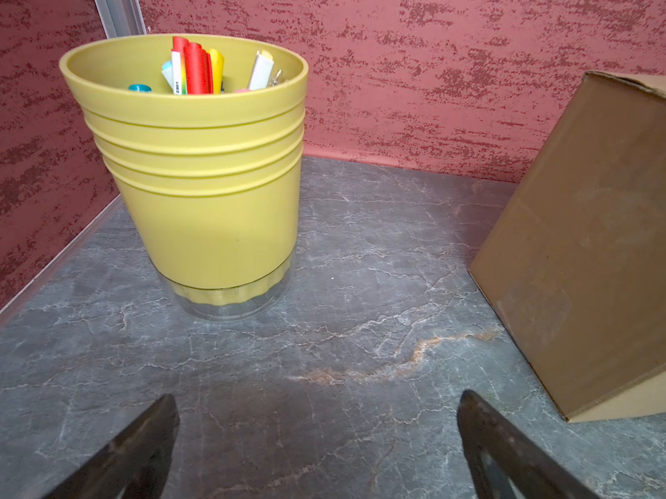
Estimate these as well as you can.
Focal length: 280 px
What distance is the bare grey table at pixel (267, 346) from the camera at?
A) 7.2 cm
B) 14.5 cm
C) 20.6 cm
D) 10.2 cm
C) 20.6 cm
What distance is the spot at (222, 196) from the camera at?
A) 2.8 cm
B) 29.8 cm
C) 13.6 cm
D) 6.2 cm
C) 13.6 cm
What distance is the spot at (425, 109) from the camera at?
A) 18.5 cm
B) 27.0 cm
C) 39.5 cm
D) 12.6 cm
C) 39.5 cm
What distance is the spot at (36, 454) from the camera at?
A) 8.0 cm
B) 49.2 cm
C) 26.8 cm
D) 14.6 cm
D) 14.6 cm
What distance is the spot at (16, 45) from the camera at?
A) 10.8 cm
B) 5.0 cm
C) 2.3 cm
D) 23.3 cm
D) 23.3 cm
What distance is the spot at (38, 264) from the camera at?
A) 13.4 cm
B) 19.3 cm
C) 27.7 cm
C) 27.7 cm
